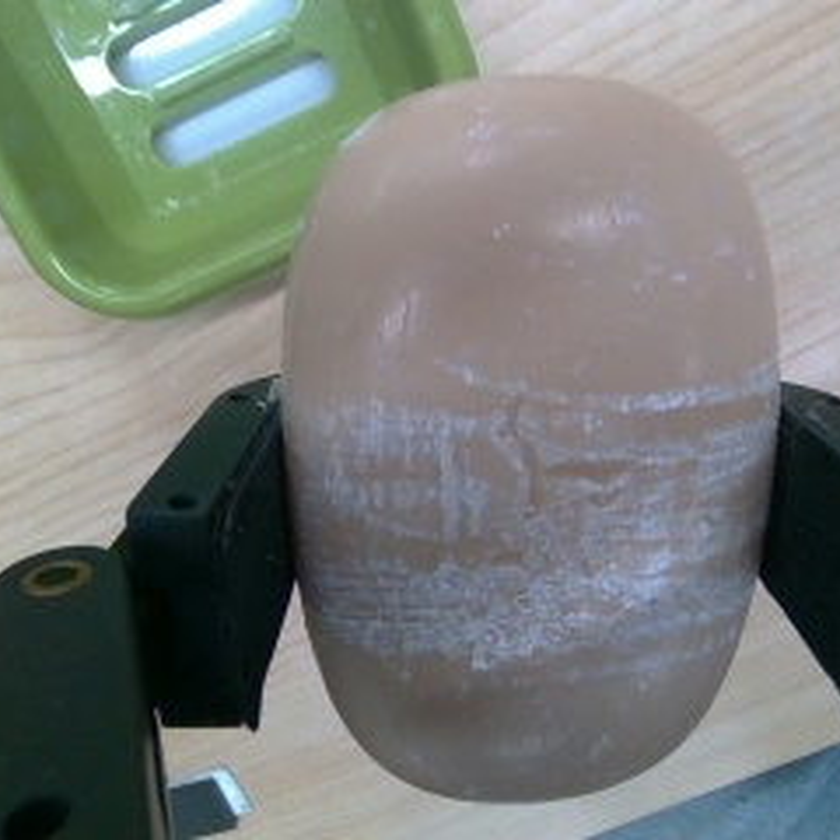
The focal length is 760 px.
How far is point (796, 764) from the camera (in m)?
0.318
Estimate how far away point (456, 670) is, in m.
0.076
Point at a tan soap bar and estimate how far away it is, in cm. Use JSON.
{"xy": [533, 341], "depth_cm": 6.4}
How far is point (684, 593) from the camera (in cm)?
7.5
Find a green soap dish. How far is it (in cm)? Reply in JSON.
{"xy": [152, 117], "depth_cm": 16.4}
